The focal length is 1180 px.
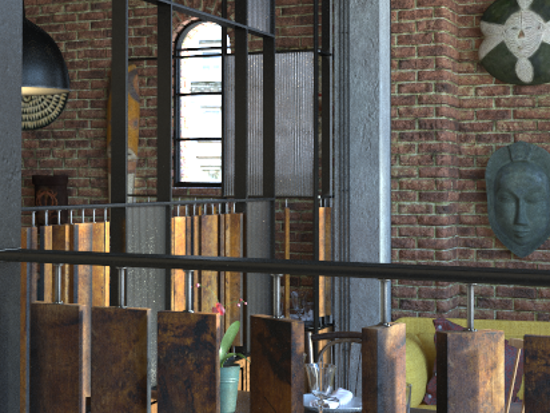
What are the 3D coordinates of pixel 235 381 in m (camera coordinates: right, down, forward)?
(-0.13, 0.58, 4.02)

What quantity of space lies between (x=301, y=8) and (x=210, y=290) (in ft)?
11.1

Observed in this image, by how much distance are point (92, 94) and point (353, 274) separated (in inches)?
269

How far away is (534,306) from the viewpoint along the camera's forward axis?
694cm

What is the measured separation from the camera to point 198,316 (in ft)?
3.80

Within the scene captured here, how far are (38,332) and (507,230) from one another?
5882 millimetres

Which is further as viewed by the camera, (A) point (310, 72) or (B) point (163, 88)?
(A) point (310, 72)

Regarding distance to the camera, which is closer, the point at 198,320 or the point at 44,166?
the point at 198,320

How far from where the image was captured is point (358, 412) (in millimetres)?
4130

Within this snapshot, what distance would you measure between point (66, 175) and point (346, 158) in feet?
8.78

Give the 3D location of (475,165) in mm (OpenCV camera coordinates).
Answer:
(1097, -240, 7028)

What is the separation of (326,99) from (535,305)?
198 centimetres

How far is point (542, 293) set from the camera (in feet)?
22.7

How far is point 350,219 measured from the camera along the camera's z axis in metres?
5.68

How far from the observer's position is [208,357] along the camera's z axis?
1156 mm

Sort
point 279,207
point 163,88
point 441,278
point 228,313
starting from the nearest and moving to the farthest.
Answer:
1. point 441,278
2. point 163,88
3. point 228,313
4. point 279,207

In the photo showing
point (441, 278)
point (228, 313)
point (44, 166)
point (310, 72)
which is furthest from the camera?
point (44, 166)

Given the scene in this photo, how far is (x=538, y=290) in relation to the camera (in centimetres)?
693

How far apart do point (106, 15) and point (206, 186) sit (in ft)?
4.34

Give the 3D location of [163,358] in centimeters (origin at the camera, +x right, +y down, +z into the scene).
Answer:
(-11, 15, 116)

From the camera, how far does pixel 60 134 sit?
785cm

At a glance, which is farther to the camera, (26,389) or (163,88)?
(163,88)

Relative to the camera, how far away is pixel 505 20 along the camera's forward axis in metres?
6.82
